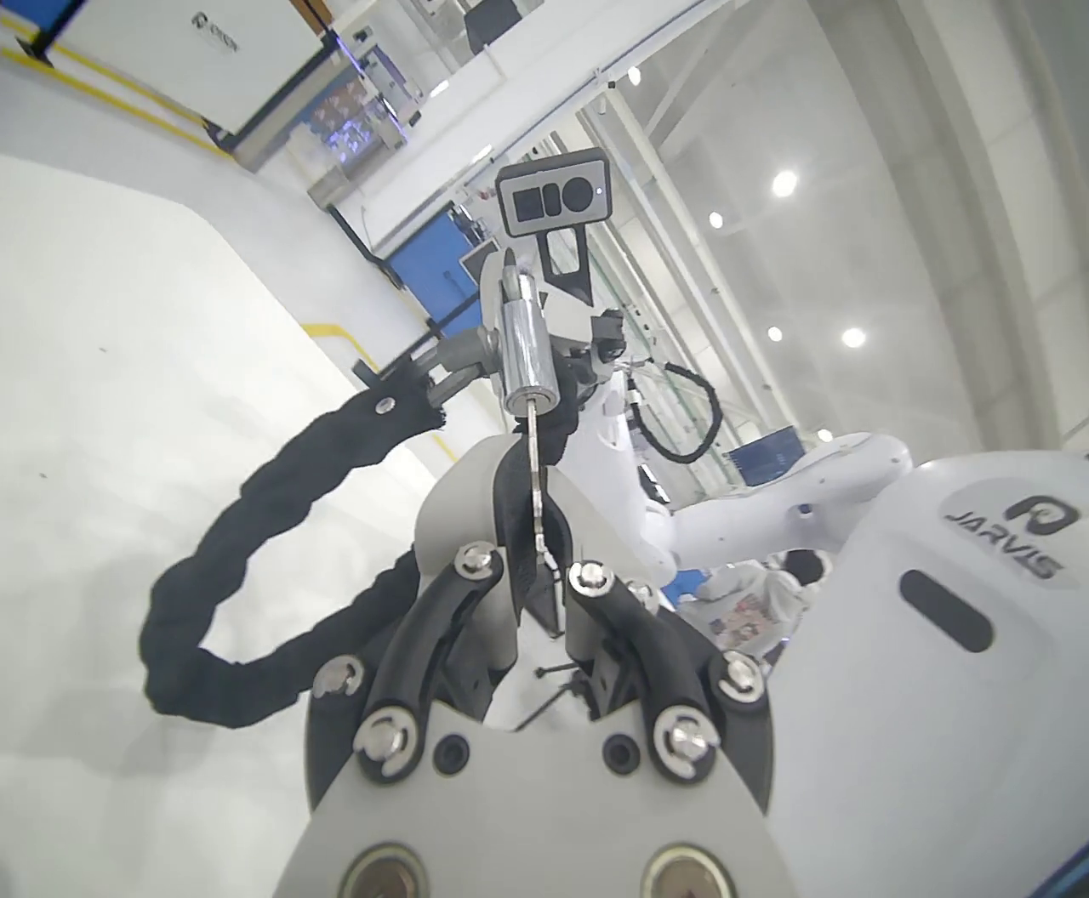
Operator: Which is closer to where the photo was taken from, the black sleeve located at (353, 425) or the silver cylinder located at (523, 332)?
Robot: The silver cylinder is the nearer one.
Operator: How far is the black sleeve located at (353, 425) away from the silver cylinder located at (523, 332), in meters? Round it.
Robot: Best guess: 0.08 m.
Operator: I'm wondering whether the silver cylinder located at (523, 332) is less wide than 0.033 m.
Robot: Yes.
